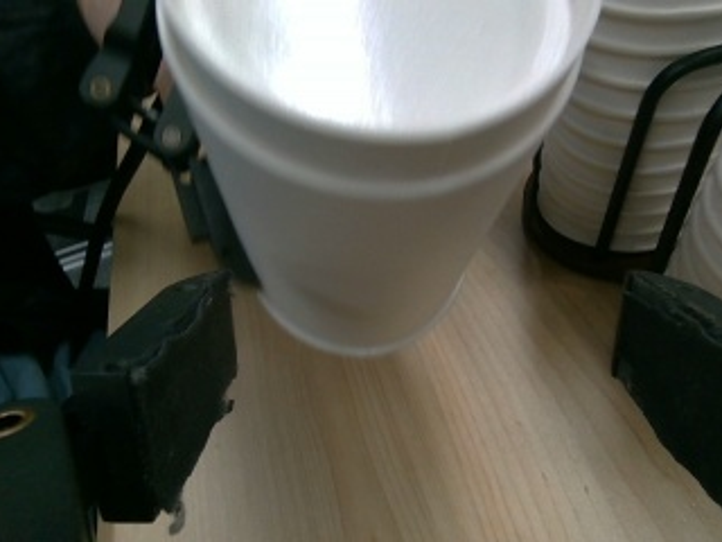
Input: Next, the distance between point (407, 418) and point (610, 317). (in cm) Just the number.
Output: 11.9
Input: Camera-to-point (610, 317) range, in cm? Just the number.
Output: 25.1
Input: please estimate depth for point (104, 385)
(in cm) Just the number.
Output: 6.3
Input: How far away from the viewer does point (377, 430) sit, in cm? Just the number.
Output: 24.2
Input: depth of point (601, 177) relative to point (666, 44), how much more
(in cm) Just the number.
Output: 5.7
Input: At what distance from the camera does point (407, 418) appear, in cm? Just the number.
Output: 24.2
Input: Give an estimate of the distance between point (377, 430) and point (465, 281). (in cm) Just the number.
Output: 9.9
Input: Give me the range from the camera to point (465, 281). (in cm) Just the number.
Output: 28.4
